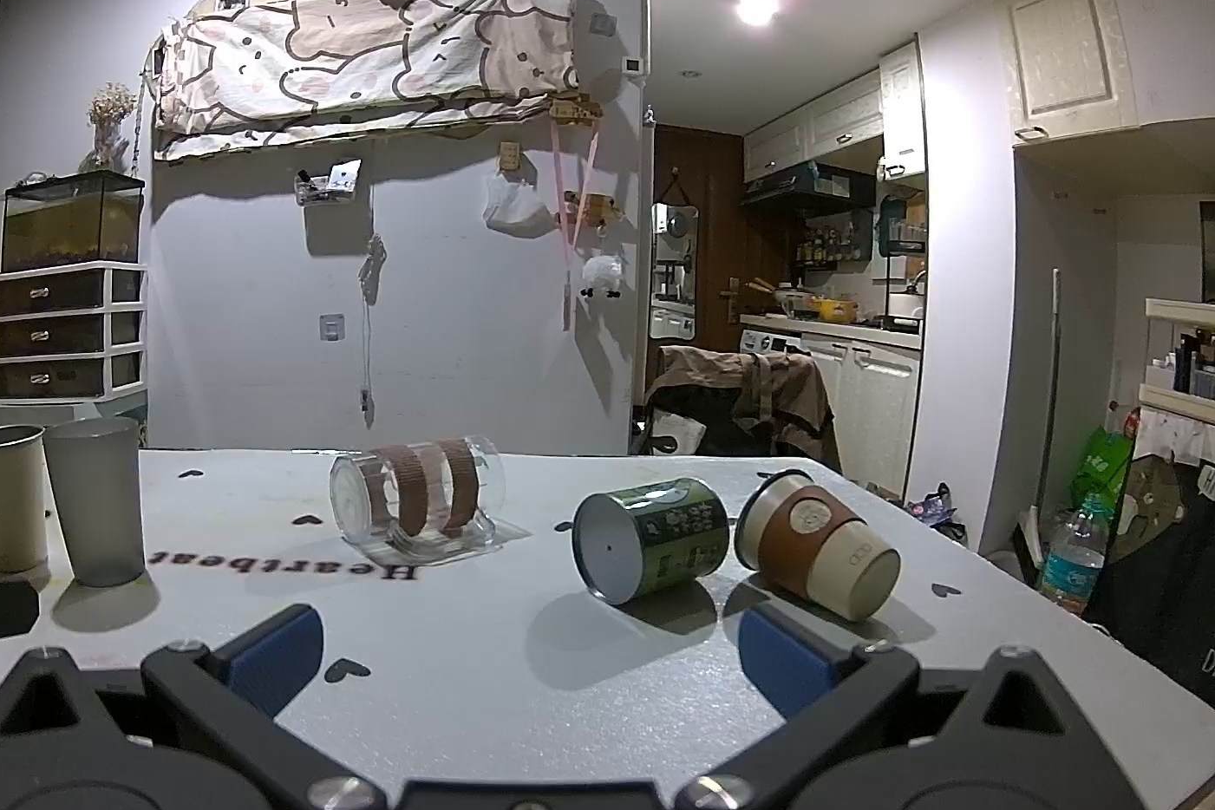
The estimate for the length of the green can is 106 mm.
The width of the green can is 67 mm.
